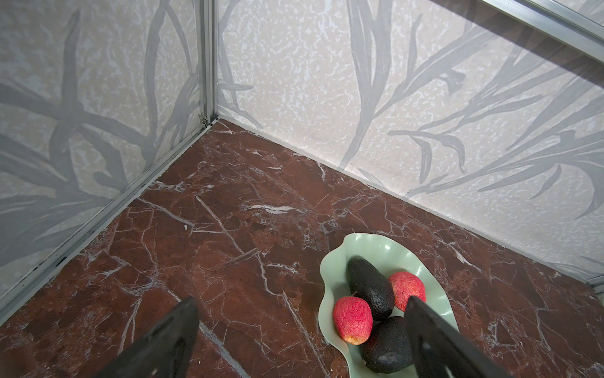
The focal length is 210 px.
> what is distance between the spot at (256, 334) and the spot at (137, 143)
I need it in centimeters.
38.4
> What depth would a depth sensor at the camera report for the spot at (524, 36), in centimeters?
35.0
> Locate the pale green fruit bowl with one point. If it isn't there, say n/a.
(329, 272)
